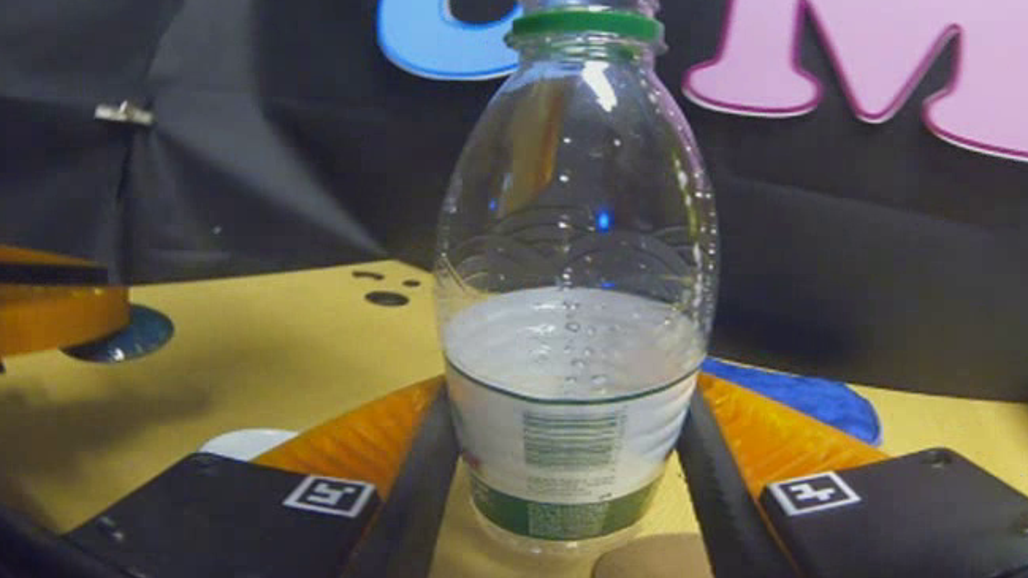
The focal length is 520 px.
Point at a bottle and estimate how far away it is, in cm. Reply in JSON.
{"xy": [582, 214], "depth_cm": 9.5}
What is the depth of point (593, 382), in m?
0.099
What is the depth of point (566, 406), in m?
0.100
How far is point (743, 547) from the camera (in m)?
0.070
